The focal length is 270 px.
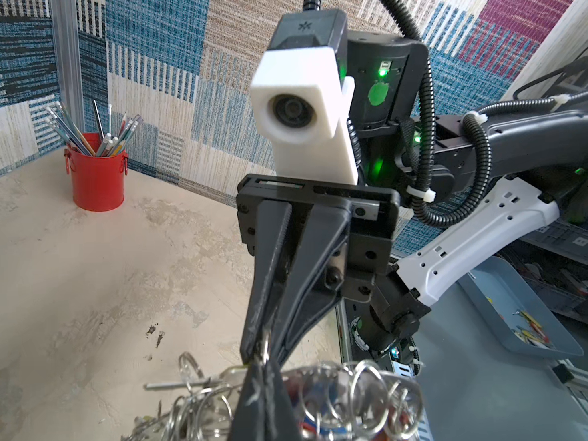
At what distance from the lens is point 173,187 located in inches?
25.44

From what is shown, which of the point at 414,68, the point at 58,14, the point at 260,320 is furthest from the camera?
the point at 58,14

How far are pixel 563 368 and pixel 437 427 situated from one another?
413 millimetres

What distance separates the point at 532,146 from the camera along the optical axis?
29.8 cm

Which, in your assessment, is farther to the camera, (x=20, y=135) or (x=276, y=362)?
(x=20, y=135)

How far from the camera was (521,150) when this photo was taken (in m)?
0.295

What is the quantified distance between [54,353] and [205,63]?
1.816 feet

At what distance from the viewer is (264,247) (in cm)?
14.6

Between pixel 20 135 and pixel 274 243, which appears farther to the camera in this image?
pixel 20 135

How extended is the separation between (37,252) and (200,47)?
18.73 inches

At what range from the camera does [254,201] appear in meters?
0.170

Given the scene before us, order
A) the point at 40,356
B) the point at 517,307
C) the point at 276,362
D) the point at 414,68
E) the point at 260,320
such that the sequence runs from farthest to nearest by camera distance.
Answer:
the point at 517,307 > the point at 40,356 > the point at 414,68 > the point at 260,320 > the point at 276,362

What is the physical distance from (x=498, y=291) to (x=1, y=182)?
3.945 feet

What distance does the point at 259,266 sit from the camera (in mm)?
140

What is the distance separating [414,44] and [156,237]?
497 millimetres

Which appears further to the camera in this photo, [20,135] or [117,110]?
[117,110]

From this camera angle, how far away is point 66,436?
10.24 inches

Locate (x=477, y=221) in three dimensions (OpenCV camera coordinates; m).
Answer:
(0.248, 0.001, 0.403)

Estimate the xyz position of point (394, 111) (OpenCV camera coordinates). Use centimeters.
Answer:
(7.2, -7.5, 20.7)

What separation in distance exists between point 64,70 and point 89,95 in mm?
65

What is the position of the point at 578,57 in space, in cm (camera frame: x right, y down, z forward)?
(51.0, -27.7, 55.2)

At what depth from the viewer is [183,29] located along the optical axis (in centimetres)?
53.0

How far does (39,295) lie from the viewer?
1.125 ft
